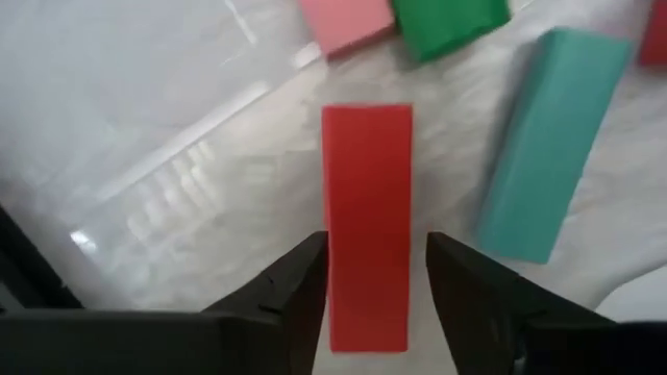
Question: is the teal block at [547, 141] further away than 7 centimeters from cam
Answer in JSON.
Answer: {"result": true}

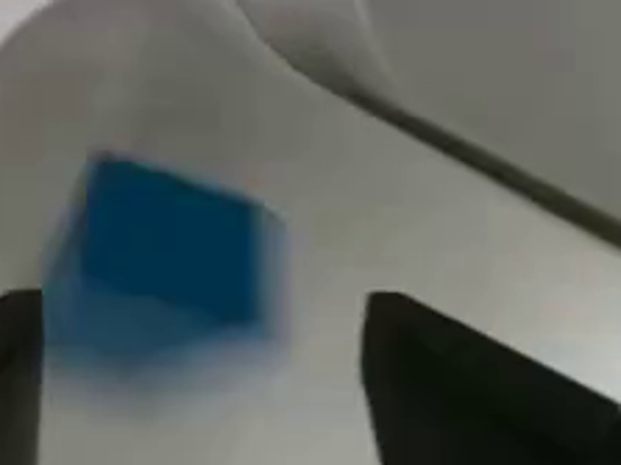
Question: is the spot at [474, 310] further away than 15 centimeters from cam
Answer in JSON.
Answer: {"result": true}

